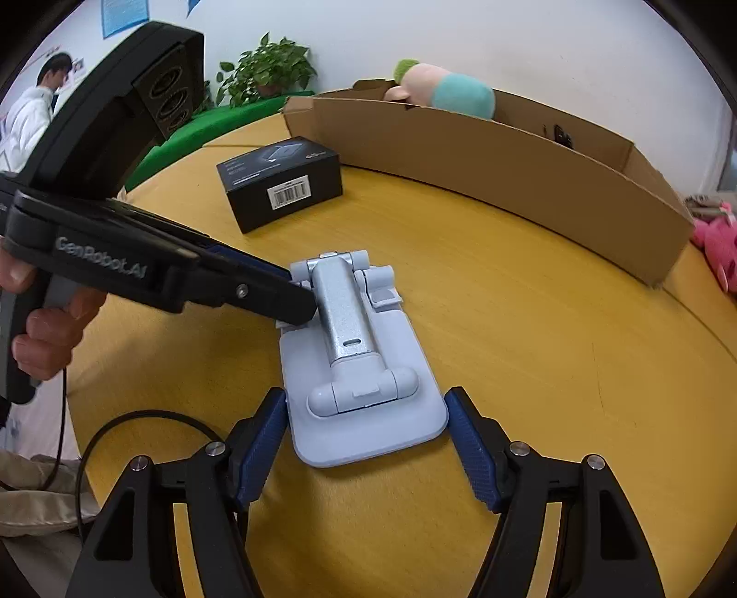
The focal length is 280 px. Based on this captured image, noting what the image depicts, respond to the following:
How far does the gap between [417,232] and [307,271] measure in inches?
4.02

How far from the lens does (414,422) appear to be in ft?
0.33

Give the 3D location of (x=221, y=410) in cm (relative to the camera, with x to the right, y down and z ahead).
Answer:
(-7.1, 4.7, 12.5)

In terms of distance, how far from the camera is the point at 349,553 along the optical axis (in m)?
0.08

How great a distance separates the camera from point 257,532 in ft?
0.29

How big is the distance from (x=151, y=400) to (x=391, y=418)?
137 millimetres

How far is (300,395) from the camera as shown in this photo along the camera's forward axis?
0.351 ft

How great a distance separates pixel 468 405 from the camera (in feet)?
0.31

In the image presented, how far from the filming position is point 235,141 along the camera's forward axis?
0.44 metres

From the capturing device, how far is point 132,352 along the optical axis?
14.9 cm

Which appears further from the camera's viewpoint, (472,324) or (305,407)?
(472,324)

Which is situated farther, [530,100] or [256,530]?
[530,100]

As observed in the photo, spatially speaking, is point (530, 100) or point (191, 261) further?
point (530, 100)

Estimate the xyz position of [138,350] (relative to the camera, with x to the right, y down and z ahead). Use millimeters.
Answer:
(-156, 23, 151)

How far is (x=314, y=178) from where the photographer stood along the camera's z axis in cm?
22.1

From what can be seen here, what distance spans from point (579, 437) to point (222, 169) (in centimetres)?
34.0

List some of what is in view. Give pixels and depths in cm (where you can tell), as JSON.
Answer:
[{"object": "black charger box", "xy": [281, 180], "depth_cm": 20.7}, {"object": "yellow table", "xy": [506, 322], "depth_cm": 14.7}, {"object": "low cardboard tray", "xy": [506, 169], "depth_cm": 18.2}, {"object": "plush pig", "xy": [452, 92], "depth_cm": 32.2}, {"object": "black cable", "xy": [146, 414]}, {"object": "pale blue folding phone stand", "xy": [368, 433], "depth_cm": 9.7}]

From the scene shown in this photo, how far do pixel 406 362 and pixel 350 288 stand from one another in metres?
0.04
